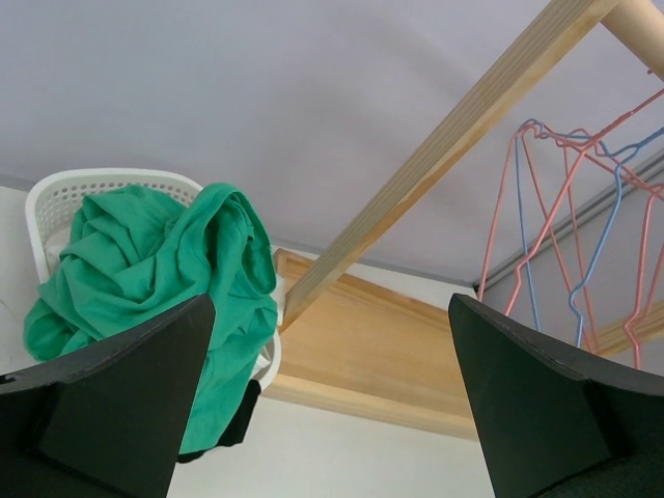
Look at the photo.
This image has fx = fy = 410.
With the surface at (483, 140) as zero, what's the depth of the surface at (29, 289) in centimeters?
Just about -19.2 cm.
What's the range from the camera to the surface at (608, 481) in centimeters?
Looks like 6.8 cm.
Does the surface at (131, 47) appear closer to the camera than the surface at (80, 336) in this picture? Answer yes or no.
No
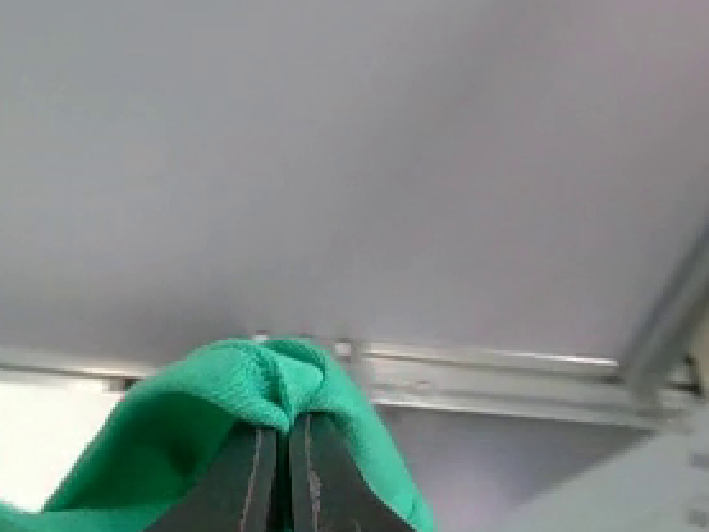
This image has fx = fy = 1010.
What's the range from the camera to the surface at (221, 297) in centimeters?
Looks like 67.6 cm.
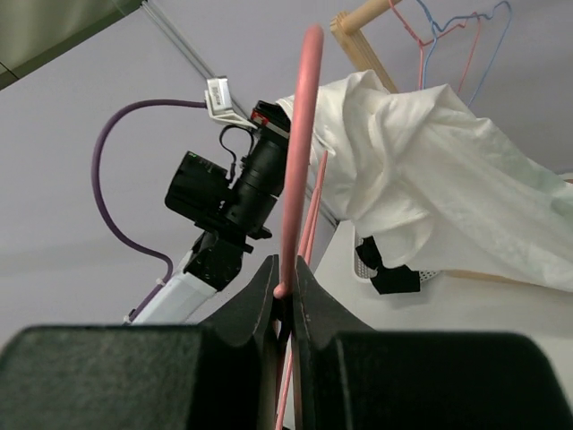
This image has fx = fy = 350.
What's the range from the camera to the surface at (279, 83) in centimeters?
Looks like 99.8 cm.
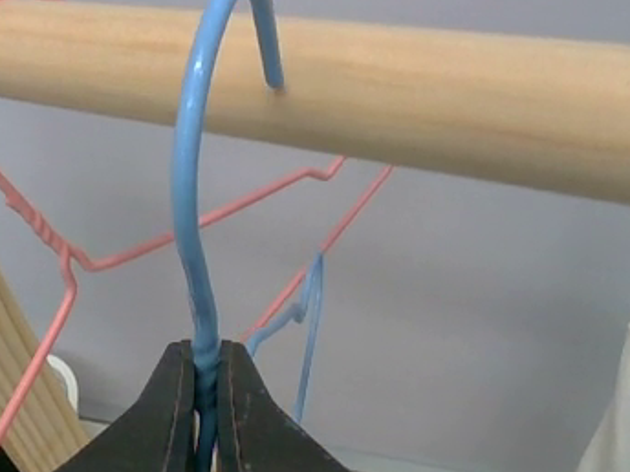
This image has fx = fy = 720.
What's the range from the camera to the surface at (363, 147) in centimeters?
Looks like 14.9 cm.
